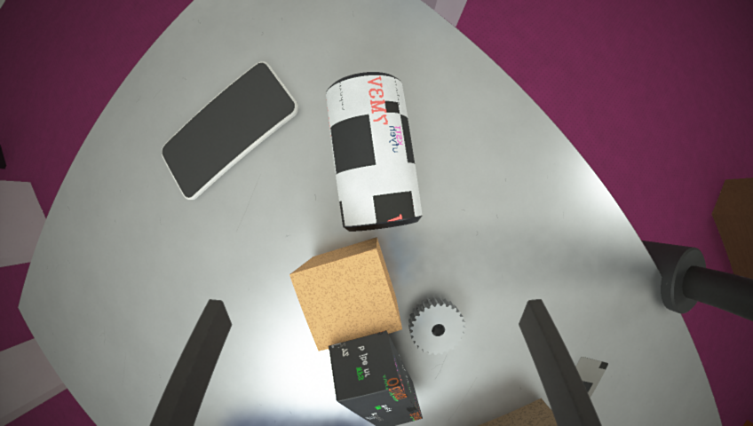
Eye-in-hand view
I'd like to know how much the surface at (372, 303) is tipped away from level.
0 deg
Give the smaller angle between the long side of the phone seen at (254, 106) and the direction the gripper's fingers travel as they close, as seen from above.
36 deg
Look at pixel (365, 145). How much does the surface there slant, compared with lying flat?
9 deg
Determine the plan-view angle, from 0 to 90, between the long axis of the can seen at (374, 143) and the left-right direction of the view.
82 deg
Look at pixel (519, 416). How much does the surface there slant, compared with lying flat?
90 deg
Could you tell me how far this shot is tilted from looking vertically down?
1 deg
